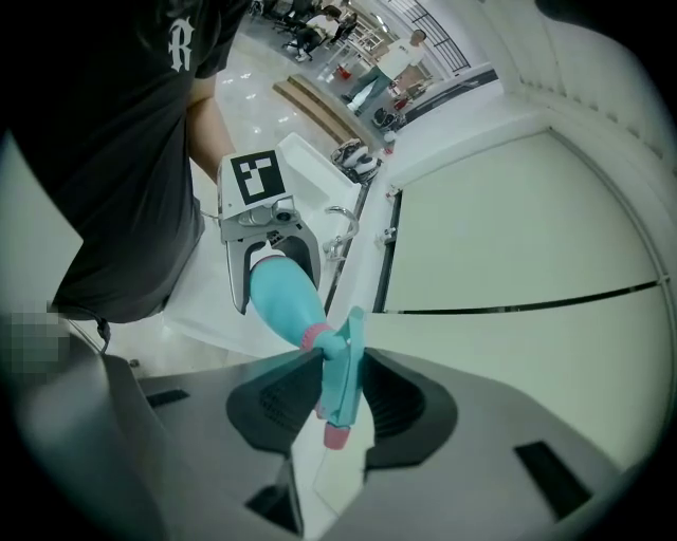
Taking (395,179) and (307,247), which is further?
(395,179)

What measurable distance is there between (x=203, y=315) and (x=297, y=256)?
48.4cm

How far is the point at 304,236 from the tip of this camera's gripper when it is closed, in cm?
16.3

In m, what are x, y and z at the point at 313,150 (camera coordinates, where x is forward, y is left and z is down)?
(0.752, 0.162, -0.667)

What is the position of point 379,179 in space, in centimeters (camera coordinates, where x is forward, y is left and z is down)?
(210.2, -52.8, -133.7)

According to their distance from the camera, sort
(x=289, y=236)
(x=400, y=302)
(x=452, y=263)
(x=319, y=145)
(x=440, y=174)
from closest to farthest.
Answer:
(x=289, y=236) < (x=452, y=263) < (x=400, y=302) < (x=440, y=174) < (x=319, y=145)

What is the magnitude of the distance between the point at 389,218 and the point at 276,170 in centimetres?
195.3

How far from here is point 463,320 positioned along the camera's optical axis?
812 millimetres

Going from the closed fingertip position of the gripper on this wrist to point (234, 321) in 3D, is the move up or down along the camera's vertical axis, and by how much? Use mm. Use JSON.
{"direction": "down", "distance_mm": 132}

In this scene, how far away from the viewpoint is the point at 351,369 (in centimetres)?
9.8

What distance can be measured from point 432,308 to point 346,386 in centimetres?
113.3

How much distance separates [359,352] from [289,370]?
0.158ft

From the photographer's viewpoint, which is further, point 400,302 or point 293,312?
point 400,302

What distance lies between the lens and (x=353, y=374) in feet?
0.32

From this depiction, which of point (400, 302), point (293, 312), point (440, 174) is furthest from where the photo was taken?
point (440, 174)

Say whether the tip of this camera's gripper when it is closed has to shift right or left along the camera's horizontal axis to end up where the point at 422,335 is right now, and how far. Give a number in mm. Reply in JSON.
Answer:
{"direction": "right", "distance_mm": 546}

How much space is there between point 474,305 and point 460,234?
0.60 meters

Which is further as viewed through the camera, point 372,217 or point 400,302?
point 372,217

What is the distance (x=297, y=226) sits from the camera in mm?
218

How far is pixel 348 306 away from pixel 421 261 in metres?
0.74

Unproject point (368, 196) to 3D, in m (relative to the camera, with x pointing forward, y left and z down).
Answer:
(1.951, -0.336, -0.977)

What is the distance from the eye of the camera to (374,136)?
244.6 cm

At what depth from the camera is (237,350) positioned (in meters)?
0.47

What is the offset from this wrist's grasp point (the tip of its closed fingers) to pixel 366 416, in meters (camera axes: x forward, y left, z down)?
(0.781, -0.174, 0.985)

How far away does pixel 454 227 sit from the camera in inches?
45.69

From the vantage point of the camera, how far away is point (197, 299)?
43.3cm

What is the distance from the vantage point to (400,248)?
1.54 metres
